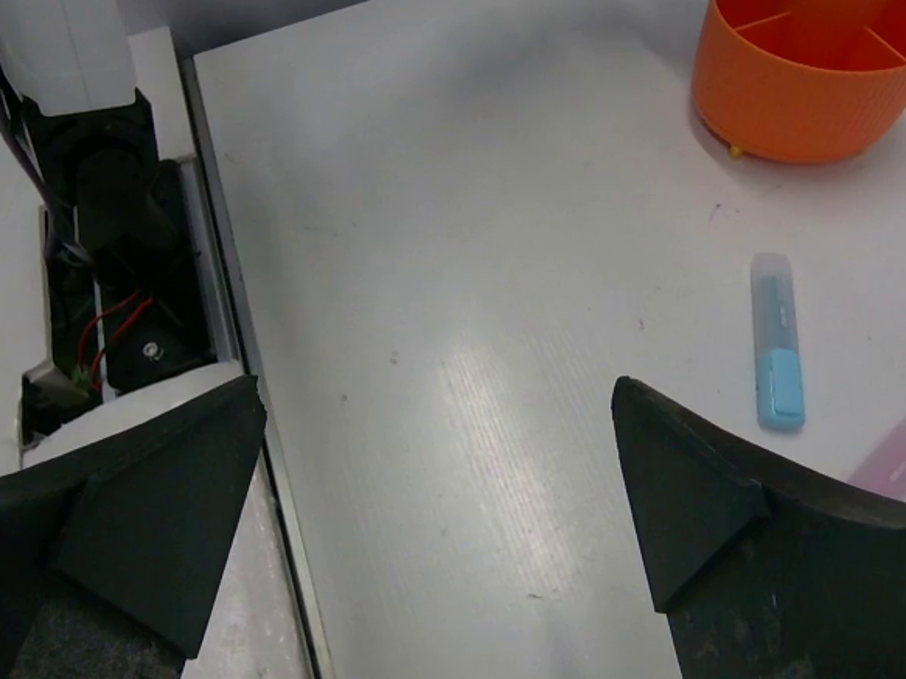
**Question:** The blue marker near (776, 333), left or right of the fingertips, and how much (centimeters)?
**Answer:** right 19.7 cm

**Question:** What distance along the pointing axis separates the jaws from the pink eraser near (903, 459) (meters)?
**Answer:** 0.071 m

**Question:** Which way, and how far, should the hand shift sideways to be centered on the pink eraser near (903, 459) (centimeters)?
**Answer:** right 24.7 cm

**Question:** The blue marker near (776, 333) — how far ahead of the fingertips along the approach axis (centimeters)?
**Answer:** 14.8 cm

